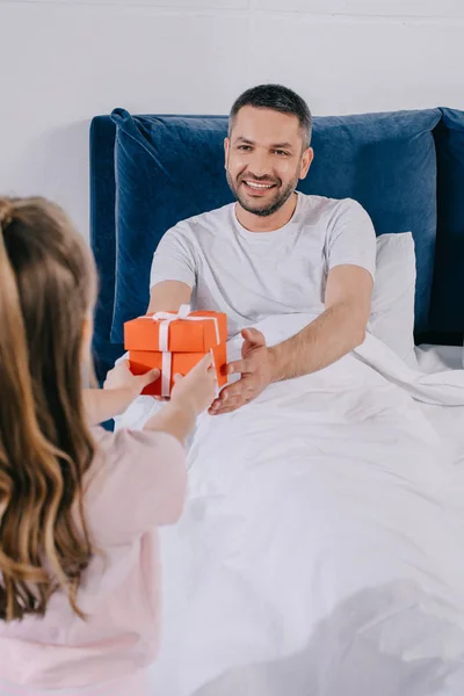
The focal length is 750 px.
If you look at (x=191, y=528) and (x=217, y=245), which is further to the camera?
(x=217, y=245)

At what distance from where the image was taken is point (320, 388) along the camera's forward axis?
5.07 ft

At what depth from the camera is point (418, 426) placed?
1495 mm

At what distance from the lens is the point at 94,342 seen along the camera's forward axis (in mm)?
2014

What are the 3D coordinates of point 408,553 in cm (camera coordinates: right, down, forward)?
(25, 30, 108)

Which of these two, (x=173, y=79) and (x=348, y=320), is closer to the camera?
(x=348, y=320)

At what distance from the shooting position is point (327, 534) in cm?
111

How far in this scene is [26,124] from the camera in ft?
6.84

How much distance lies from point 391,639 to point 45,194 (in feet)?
5.33

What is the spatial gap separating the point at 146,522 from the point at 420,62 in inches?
69.9

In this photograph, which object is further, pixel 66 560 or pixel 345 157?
pixel 345 157

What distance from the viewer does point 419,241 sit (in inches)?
77.7

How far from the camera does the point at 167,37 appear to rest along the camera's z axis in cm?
205

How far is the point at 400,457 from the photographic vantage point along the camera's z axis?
1352mm

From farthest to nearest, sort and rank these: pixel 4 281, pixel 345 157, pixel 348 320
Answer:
1. pixel 345 157
2. pixel 348 320
3. pixel 4 281

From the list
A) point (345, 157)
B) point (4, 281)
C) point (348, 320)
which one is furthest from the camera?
point (345, 157)

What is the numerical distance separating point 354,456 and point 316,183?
0.85 metres

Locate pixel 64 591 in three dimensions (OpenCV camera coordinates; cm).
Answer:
(-19, 28, 85)

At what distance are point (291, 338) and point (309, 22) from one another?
104 centimetres

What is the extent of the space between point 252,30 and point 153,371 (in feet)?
4.05

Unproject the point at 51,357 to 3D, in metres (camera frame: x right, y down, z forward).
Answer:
(-0.19, 0.01, 0.81)

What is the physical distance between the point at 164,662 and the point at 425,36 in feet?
6.02

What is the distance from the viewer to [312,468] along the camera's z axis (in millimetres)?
1264
